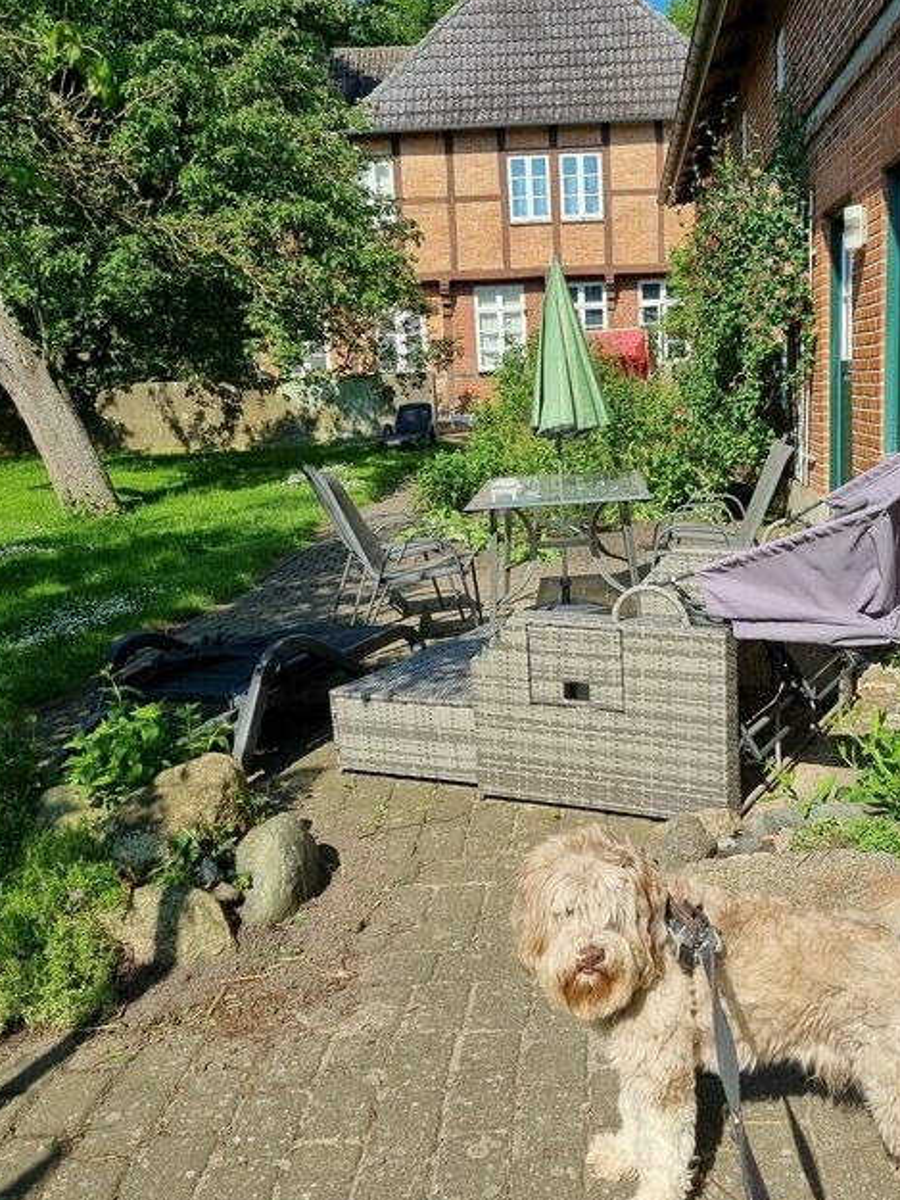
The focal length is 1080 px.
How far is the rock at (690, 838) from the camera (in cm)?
416.0
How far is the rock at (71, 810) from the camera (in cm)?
417.6
